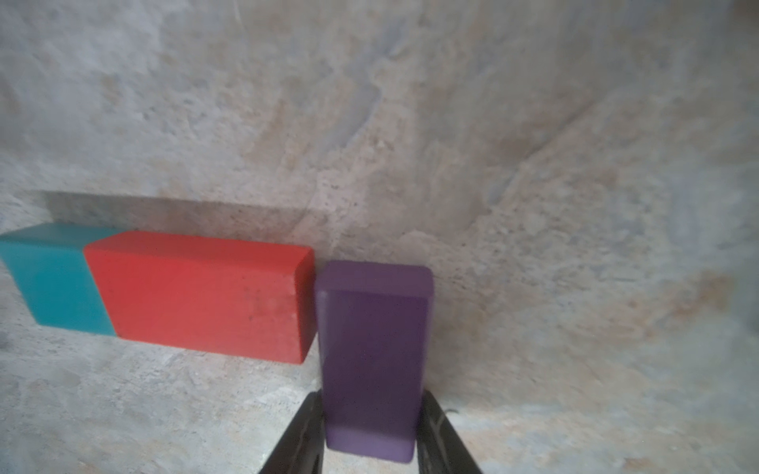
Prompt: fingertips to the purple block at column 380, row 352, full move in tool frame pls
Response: right: 0.3 cm; up: 3.2 cm; back: 0.9 cm

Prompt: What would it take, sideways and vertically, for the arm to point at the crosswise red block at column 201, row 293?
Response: left: 4.6 cm; up: 4.5 cm

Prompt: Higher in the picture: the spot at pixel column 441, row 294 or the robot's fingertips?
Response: the spot at pixel column 441, row 294

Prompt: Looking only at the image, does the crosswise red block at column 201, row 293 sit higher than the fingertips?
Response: yes

